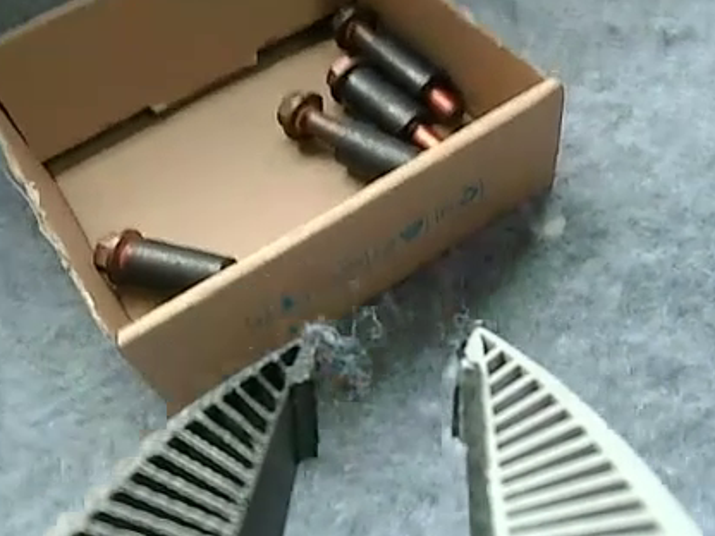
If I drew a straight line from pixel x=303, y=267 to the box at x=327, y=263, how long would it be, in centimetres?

about 0.9 cm

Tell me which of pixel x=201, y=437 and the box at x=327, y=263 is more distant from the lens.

the box at x=327, y=263

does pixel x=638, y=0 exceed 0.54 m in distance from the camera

nope

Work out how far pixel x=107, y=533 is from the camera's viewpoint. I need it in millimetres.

about 86 mm

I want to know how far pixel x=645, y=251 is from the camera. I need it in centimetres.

about 25.2 cm

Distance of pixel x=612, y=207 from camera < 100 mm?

nope

